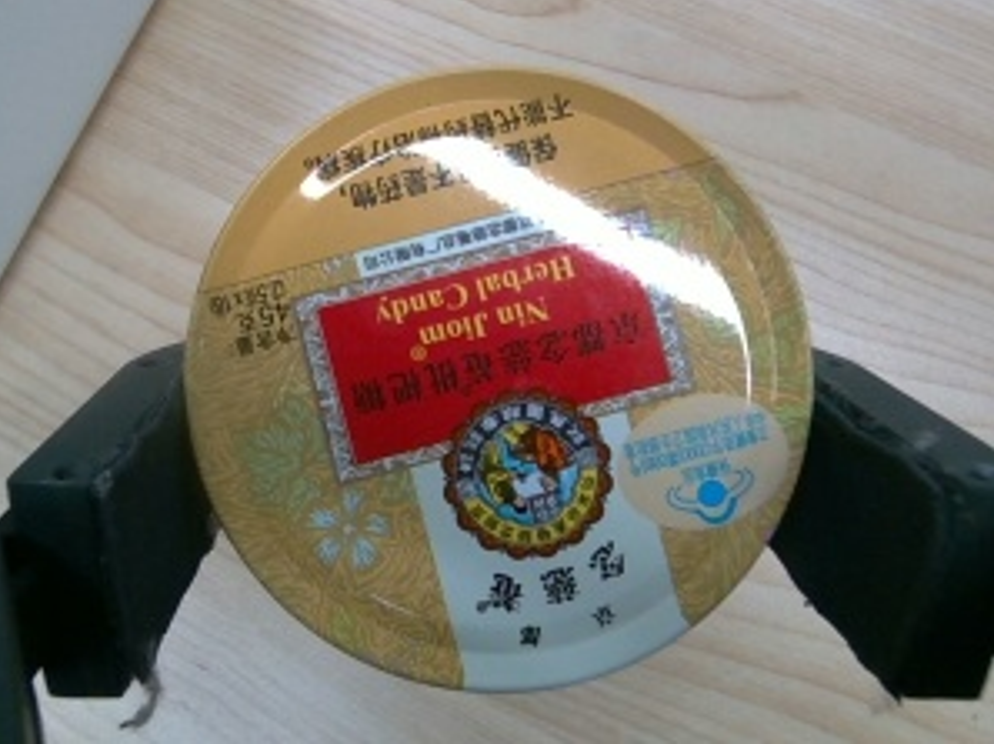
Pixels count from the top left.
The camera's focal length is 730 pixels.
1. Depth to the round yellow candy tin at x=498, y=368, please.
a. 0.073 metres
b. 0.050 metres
a
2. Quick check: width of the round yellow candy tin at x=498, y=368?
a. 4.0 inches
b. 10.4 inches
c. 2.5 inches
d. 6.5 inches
c
